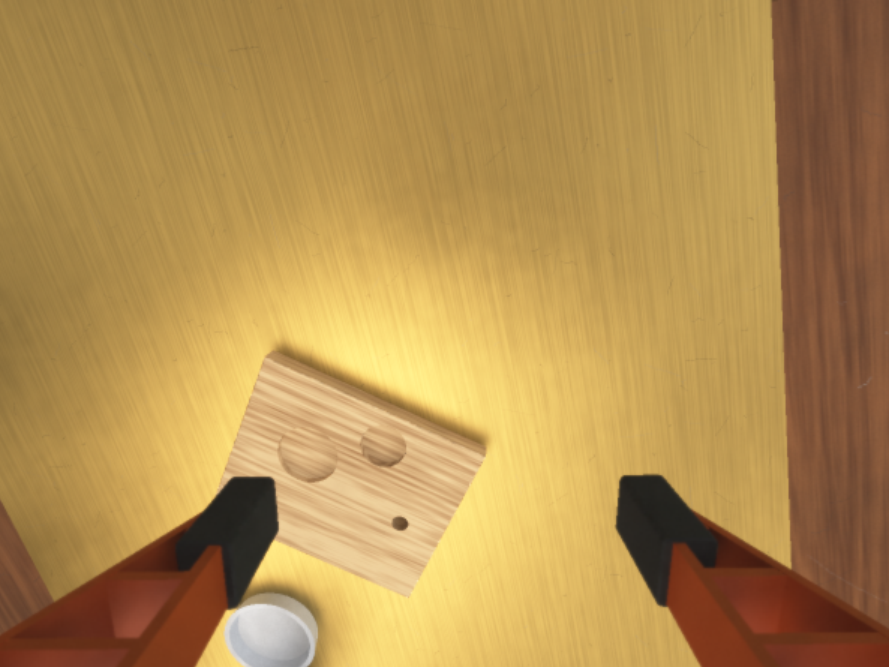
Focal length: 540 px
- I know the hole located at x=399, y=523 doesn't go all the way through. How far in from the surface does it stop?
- 0.009 meters
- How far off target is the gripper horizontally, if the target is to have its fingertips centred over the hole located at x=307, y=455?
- 0.094 meters
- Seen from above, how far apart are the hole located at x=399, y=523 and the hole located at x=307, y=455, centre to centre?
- 0.057 meters
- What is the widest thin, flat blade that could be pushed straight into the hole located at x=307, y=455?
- 0.030 meters
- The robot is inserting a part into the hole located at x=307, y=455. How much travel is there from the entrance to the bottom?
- 0.004 meters
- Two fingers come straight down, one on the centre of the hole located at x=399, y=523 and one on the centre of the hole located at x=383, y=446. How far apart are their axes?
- 0.043 meters
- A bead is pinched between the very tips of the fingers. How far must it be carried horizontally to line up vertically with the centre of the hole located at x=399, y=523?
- 0.094 meters
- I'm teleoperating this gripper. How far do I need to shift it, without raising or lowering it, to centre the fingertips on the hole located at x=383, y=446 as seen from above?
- 0.061 meters
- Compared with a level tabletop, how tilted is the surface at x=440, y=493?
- 0°
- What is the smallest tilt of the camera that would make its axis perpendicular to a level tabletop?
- 17°
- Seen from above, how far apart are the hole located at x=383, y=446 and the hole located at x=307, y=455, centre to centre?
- 0.038 meters
